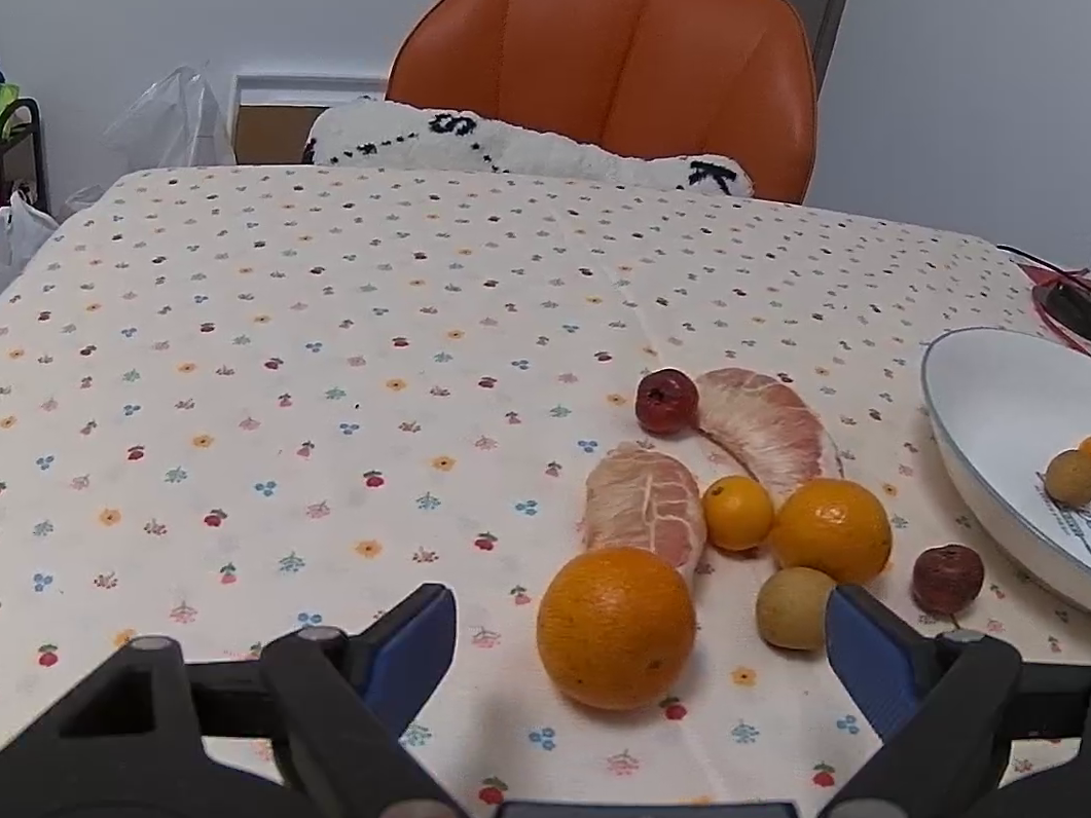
### Would the big orange at (614, 617) go between two walls 20 mm apart? (yes/no)
no

### Say the depth of the big orange at (614, 617). Give it in mm. Digits only.
176

